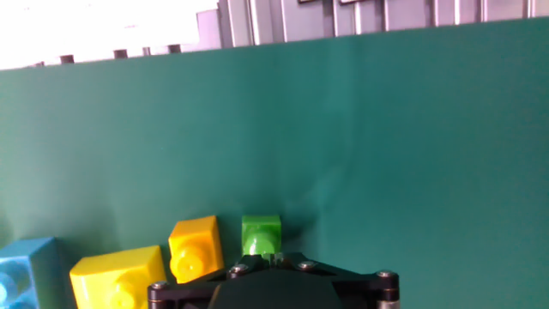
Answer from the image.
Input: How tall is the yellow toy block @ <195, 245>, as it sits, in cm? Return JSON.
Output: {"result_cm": 5.7}
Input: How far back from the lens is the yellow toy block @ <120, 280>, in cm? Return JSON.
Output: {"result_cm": 27.3}
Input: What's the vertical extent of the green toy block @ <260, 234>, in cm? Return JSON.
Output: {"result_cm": 3.9}
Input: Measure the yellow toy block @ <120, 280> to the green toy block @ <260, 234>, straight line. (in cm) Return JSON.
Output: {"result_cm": 10.3}
